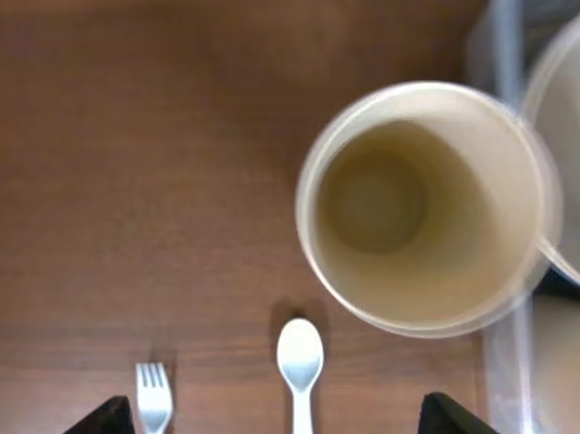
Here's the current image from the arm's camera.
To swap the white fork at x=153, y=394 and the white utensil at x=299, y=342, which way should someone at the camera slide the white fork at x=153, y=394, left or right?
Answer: Right.
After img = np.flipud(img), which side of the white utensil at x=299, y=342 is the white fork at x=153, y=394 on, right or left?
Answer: Left.
